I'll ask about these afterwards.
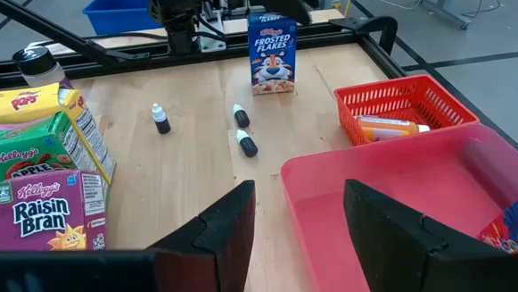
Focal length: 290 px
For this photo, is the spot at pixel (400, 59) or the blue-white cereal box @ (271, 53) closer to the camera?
the blue-white cereal box @ (271, 53)
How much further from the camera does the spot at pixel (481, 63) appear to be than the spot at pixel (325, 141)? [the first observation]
5.3 ft
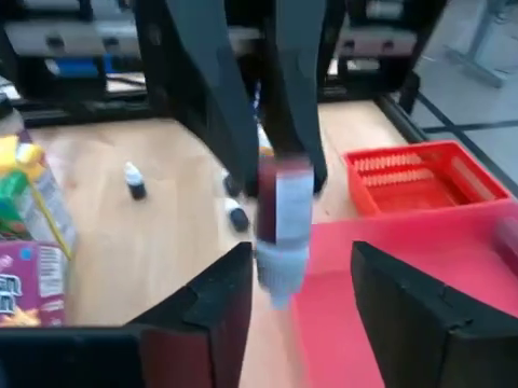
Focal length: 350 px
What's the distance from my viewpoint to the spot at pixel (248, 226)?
1.3 ft
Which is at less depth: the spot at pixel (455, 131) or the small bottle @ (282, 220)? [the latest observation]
the small bottle @ (282, 220)
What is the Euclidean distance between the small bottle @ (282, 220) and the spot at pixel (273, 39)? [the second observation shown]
0.2 ft
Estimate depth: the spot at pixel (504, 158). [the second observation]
6.1 ft
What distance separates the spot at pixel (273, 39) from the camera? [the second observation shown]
0.4 ft
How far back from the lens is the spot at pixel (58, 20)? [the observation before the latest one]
9.0 ft
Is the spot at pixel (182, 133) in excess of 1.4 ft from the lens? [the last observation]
yep
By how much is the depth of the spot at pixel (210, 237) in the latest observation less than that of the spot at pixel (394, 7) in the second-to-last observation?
7.8 ft
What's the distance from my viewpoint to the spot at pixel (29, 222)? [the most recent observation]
1.0 ft
